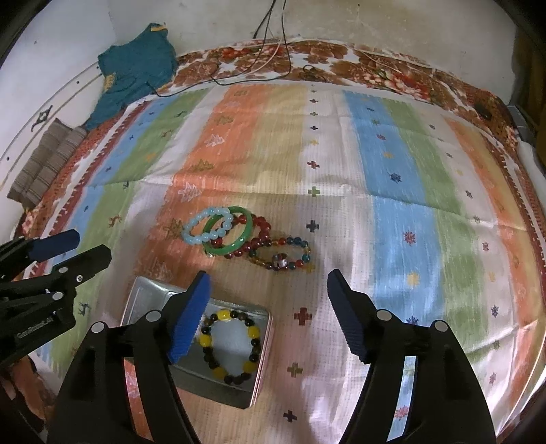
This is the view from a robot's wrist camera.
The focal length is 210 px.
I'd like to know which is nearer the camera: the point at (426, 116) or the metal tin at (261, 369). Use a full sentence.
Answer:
Of the point at (426, 116) and the metal tin at (261, 369), the lower depth value goes to the metal tin at (261, 369).
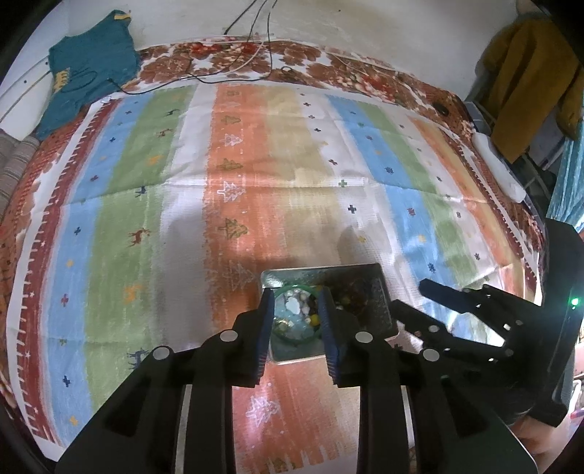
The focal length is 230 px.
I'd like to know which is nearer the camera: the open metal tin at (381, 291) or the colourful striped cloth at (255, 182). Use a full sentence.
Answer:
Of the open metal tin at (381, 291) and the colourful striped cloth at (255, 182), the lower depth value goes to the open metal tin.
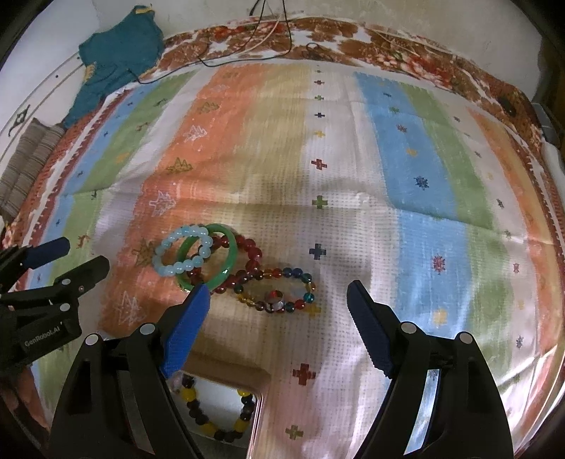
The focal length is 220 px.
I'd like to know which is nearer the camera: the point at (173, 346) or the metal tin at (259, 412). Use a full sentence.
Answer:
Of the point at (173, 346) and the metal tin at (259, 412), the lower depth value goes to the point at (173, 346).
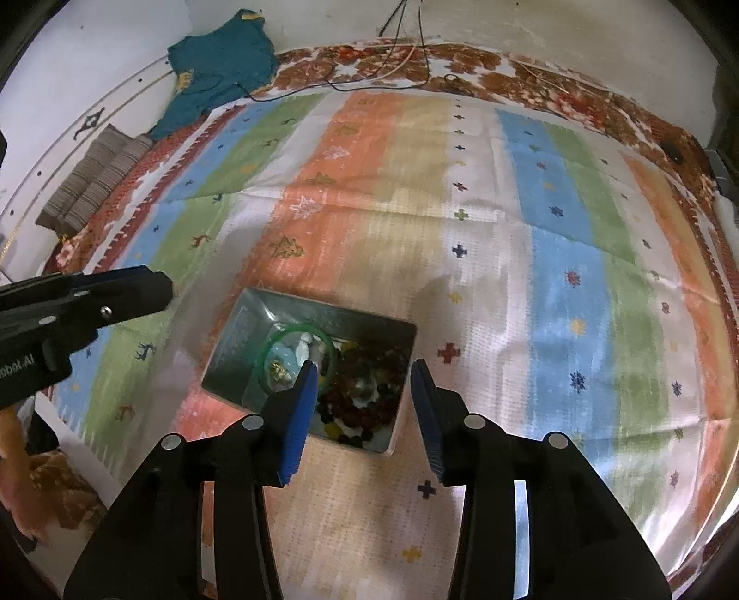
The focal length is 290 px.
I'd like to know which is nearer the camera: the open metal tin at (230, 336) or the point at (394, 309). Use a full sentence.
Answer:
Of the open metal tin at (230, 336) and the point at (394, 309), the lower depth value goes to the open metal tin at (230, 336).
